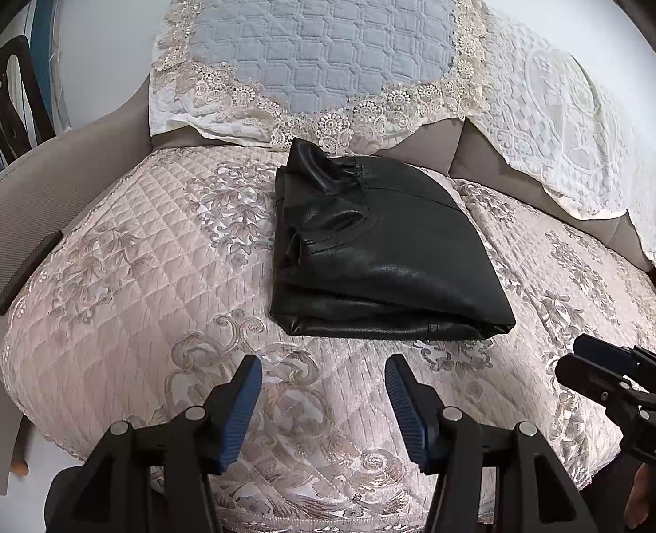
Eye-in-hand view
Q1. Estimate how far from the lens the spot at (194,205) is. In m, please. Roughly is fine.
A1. 0.32 metres.

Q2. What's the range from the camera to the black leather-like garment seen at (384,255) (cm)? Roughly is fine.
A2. 18 centimetres.

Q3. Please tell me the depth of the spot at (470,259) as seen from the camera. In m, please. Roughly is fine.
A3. 0.23 metres.

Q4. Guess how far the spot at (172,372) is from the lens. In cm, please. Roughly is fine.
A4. 16 centimetres.

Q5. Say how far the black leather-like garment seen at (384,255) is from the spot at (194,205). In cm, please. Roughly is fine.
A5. 26 centimetres.

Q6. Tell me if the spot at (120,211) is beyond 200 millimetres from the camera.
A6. Yes.

